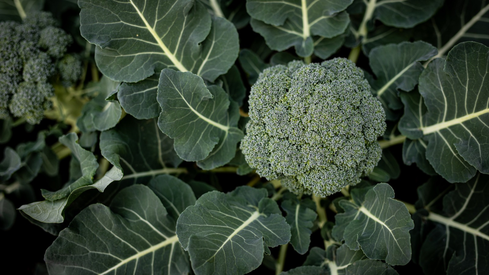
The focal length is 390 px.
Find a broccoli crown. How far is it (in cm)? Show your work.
Location: (314, 126)
Endpoints: (246, 125), (385, 126)
Size in pixels = √((385 − 246)² + (126 − 125)²) = 139 px
Actual size ≈ 16.6 cm
Distance = focal length × actual size / size in pixels = 390 × 16.6 / 139 = 46.6 cm
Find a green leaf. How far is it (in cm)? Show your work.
Location: (119, 239)
Endpoints: (46, 250), (174, 231)
Size in pixels = √((174 − 46)² + (250 − 231)²) = 129 px
Actual size ≈ 15.8 cm
Distance = focal length × actual size / size in pixels = 390 × 15.8 / 129 = 47.8 cm
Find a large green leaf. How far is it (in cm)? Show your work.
Location: (231, 230)
Endpoints: (181, 243), (282, 217)
Size in pixels = √((282 − 181)² + (243 − 217)²) = 104 px
Actual size ≈ 11.8 cm
Distance = focal length × actual size / size in pixels = 390 × 11.8 / 104 = 44.2 cm
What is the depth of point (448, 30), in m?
0.592
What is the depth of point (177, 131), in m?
0.465
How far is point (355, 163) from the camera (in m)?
0.470
